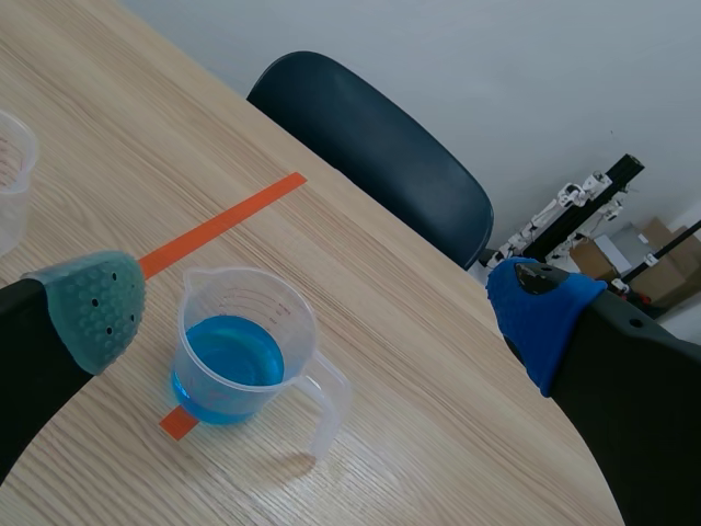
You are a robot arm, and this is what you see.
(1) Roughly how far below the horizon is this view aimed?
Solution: 41°
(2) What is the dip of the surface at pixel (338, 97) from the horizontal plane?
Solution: 55°
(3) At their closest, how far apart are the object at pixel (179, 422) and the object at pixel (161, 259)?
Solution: 119 millimeters
